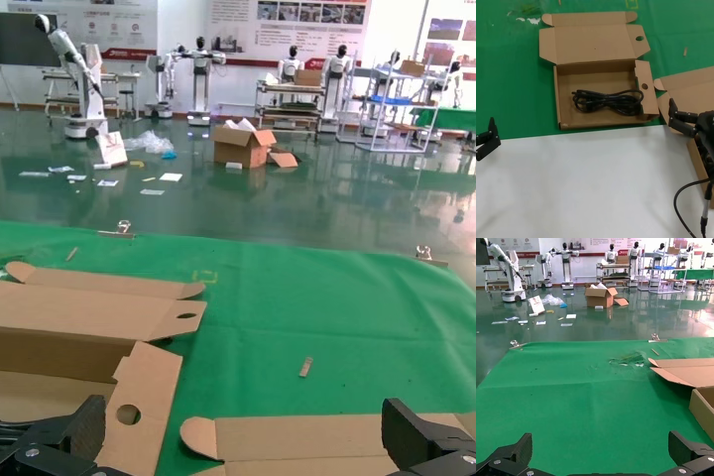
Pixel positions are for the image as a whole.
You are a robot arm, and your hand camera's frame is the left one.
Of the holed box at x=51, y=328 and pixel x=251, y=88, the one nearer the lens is the holed box at x=51, y=328.
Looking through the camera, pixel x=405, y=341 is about 0.51 m away.
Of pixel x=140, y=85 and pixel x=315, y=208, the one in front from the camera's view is pixel x=315, y=208.
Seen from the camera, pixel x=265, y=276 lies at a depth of 0.64 m.
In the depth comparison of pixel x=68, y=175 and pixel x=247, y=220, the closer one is pixel x=247, y=220.
